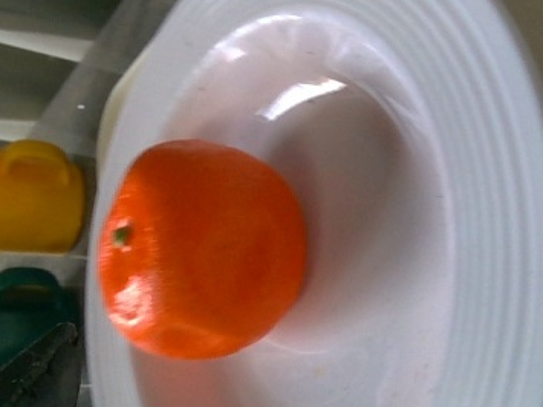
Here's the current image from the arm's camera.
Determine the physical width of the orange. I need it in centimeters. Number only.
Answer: 6.7
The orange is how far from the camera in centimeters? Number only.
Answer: 17.5
